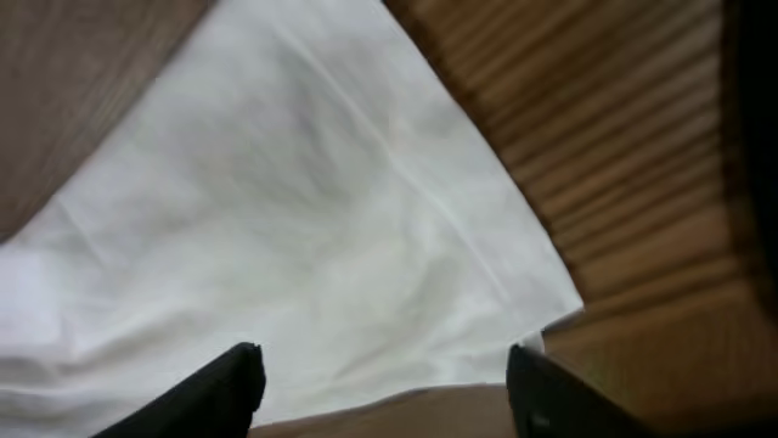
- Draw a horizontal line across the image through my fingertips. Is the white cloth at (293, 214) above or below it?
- The white cloth at (293, 214) appears above the fingertips in the image.
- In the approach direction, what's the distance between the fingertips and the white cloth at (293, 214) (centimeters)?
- Looks like 7.2 cm.
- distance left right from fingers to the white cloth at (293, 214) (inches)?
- Close to 1.5 in left.
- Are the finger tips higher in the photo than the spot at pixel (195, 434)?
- Yes.
